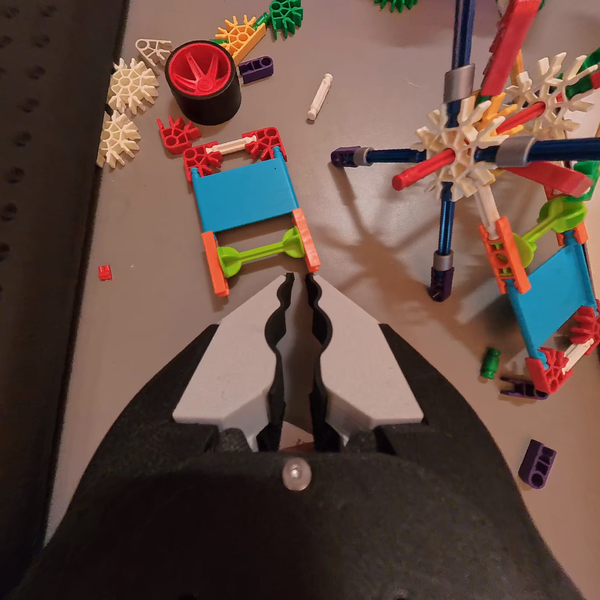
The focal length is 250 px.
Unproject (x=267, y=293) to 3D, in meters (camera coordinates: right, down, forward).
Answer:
(-0.014, -0.003, 0.111)

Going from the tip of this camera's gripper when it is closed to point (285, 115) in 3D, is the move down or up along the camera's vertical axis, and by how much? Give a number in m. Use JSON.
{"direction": "up", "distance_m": 0.112}

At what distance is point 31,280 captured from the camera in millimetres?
132

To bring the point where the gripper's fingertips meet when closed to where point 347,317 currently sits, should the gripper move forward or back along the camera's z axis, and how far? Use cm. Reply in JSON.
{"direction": "back", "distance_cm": 5.4}

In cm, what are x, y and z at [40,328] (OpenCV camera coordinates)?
(-13.7, 1.5, 13.3)

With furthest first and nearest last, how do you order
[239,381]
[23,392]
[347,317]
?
[23,392]
[347,317]
[239,381]

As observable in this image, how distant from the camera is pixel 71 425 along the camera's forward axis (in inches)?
5.50

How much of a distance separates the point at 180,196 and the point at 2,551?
0.654ft

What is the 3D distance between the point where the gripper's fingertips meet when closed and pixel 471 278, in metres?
0.108

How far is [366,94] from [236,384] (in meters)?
0.208

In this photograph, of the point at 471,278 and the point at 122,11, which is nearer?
the point at 471,278

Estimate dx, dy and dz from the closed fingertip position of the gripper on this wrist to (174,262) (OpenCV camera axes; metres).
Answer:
(-0.078, -0.008, 0.003)

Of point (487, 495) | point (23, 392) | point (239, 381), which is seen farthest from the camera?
point (23, 392)

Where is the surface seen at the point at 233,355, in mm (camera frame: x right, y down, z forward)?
(-21, 18, 81)

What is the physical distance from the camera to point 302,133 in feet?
0.562

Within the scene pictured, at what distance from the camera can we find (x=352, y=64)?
7.08 inches

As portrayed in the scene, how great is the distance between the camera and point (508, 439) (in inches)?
5.69

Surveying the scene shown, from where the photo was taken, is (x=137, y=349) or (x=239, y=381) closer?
(x=239, y=381)

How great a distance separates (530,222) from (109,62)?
0.965 feet

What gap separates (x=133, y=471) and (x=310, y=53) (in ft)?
0.825

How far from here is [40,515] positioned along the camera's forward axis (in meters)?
0.129

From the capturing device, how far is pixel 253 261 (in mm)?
157

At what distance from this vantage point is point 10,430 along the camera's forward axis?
12.3 cm

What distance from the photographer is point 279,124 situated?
172 millimetres

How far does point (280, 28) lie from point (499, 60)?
17.2cm

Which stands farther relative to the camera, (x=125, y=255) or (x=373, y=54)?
(x=373, y=54)

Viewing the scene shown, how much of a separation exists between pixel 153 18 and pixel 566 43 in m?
0.302
